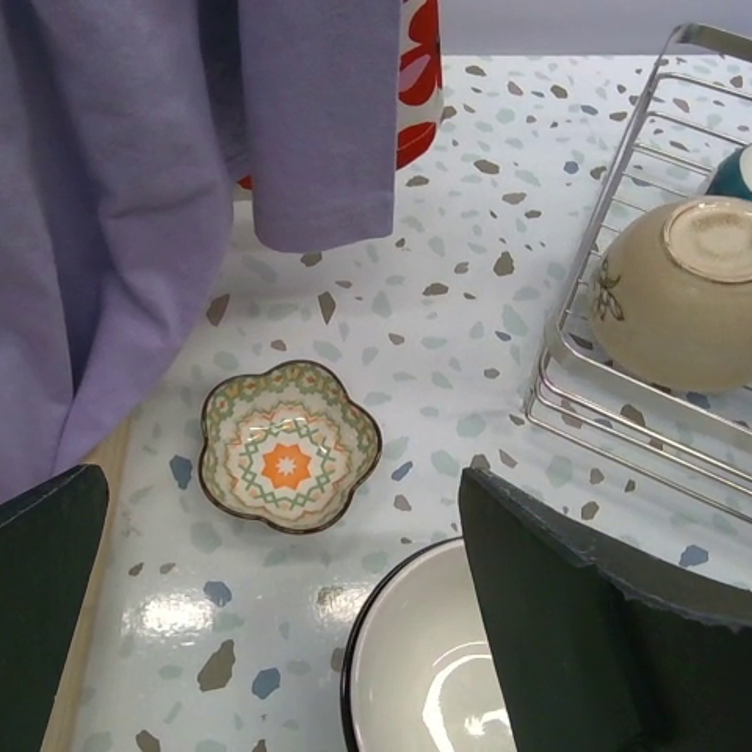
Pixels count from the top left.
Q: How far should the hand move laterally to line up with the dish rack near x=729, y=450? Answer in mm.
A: 269 mm to the right.
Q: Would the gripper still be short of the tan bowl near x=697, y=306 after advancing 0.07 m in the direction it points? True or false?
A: True.
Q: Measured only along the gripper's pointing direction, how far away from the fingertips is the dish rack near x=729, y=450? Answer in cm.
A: 13.8 cm.
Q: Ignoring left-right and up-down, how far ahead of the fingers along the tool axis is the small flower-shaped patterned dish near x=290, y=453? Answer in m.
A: 0.128 m.
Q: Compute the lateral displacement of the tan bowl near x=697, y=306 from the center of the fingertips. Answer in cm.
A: 21.4 cm to the right.
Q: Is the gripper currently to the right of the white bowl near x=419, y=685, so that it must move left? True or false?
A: False.
